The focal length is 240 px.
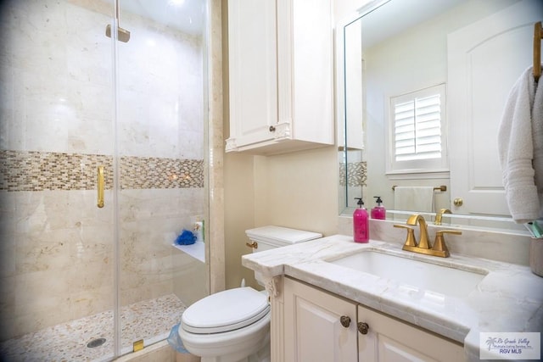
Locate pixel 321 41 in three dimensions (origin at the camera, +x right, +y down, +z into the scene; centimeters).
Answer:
(27, -76, 129)

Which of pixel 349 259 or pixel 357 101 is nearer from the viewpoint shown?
pixel 349 259

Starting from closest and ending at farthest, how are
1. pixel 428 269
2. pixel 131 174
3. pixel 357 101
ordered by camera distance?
pixel 428 269
pixel 357 101
pixel 131 174

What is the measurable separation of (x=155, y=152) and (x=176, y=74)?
0.75m

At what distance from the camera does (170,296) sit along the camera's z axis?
6.87 feet

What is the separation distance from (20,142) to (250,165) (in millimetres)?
1607

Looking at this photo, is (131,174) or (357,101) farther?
(131,174)

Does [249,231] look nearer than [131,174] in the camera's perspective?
Yes

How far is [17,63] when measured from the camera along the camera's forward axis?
165 centimetres

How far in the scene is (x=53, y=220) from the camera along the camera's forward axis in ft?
5.77

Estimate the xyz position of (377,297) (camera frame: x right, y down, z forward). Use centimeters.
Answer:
(26, 28, 58)

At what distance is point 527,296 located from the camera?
560mm

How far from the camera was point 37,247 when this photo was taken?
1.71 metres

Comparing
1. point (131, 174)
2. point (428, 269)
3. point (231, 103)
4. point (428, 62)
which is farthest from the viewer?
point (131, 174)

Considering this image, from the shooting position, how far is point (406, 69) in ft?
3.59

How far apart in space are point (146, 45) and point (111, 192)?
130cm

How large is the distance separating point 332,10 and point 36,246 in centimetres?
251

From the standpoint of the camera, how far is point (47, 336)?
5.38 feet

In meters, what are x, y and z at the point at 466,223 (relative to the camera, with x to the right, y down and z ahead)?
(0.75, 0.16, 0.92)

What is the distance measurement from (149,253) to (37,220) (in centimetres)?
79

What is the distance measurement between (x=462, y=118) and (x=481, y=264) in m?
0.55

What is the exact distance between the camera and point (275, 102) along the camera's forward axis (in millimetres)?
1255

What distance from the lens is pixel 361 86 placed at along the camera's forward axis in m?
1.24
